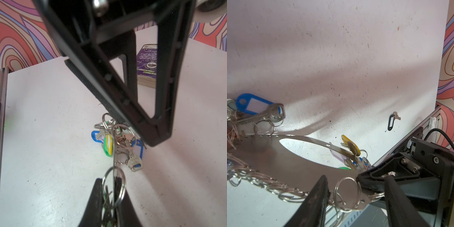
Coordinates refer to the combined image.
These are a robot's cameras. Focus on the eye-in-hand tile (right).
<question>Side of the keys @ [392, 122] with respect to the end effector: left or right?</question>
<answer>Right</answer>
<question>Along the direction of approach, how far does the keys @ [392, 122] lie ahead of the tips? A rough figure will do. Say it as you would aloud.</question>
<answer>Two hundred sixty-six millimetres</answer>
